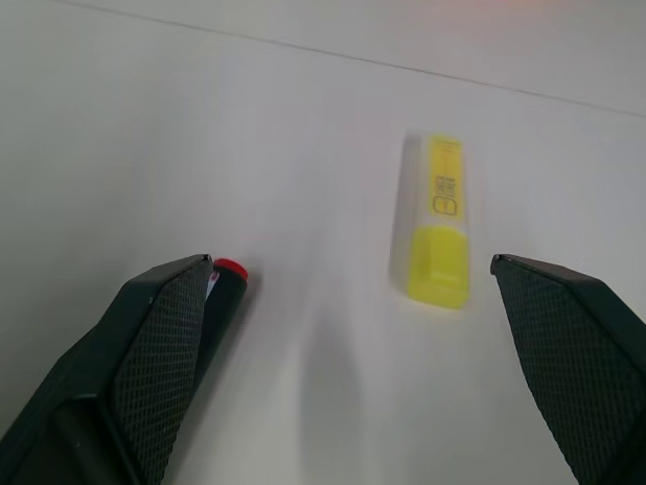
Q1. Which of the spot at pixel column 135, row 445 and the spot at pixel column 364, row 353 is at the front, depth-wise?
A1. The spot at pixel column 135, row 445.

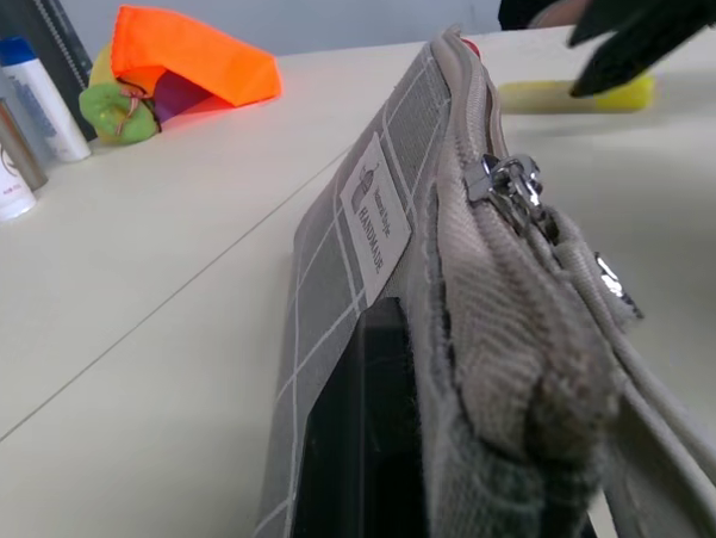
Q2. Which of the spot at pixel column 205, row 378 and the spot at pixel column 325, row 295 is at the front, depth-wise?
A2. The spot at pixel column 325, row 295.

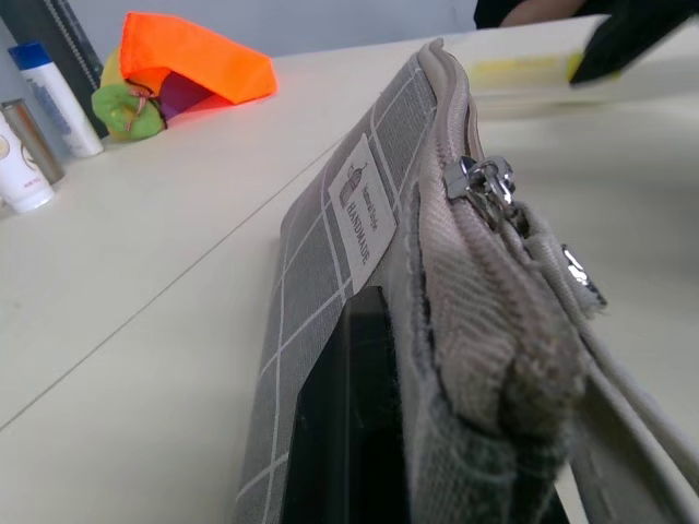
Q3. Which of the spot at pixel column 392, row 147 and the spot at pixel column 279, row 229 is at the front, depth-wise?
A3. The spot at pixel column 392, row 147.

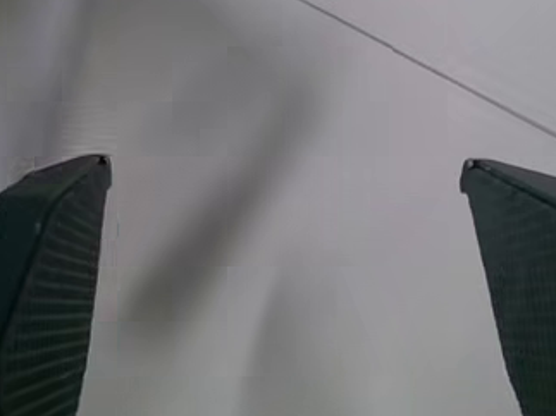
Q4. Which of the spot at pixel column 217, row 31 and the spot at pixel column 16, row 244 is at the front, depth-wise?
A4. The spot at pixel column 16, row 244.

